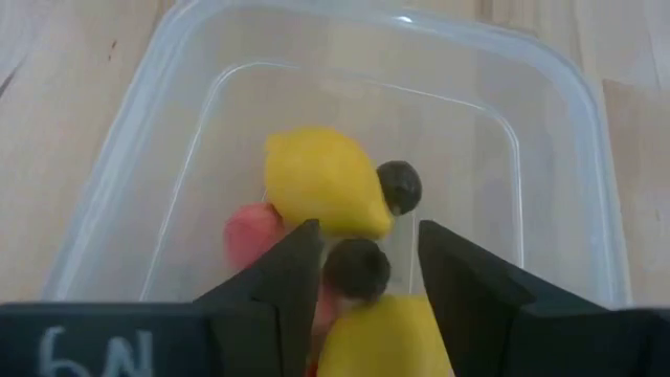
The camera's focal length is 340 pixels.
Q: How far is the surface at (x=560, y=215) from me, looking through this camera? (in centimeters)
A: 19.4 centimeters
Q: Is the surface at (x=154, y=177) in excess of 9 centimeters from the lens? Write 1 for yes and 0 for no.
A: 1
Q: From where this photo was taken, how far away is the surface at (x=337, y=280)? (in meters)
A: 0.118 meters
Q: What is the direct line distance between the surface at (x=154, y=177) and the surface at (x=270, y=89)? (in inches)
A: 3.0 inches
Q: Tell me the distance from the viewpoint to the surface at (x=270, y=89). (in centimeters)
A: 19.1 centimeters
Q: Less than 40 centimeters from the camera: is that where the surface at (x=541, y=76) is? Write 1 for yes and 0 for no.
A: 1
